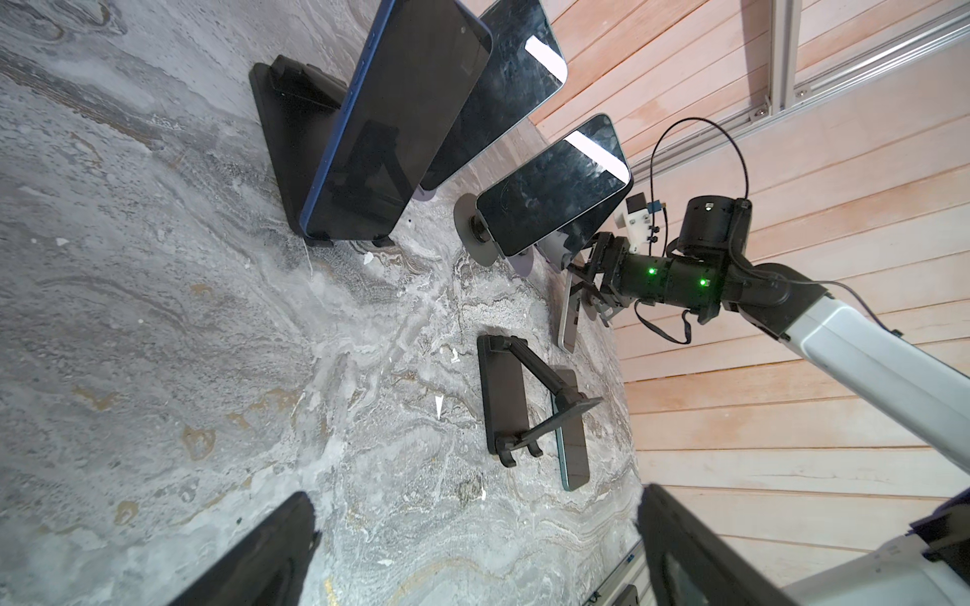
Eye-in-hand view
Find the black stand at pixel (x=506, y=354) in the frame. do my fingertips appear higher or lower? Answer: Lower
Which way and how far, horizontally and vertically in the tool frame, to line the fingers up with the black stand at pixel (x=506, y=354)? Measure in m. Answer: 0.039 meters to the right and 0.127 meters down
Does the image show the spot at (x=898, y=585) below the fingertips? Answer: Yes
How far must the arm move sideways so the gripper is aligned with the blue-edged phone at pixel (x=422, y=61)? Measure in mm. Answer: 25 millimeters to the left
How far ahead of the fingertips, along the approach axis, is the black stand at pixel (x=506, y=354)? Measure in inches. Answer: Approx. 10.4 inches
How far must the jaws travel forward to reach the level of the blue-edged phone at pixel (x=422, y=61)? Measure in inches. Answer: Approx. 5.9 inches
